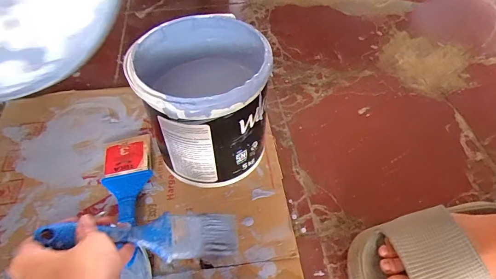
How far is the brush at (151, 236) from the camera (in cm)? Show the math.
Opposite edges: (33, 237), (236, 237)
Physical size across the line of sight ≈ 20.9 cm
Size in the image = 236 - 33 = 203 px
Focal length ≈ 330 px
Distance = focal length × physical size / size in the image = 330 × 20.9 / 203 = 34.0 cm
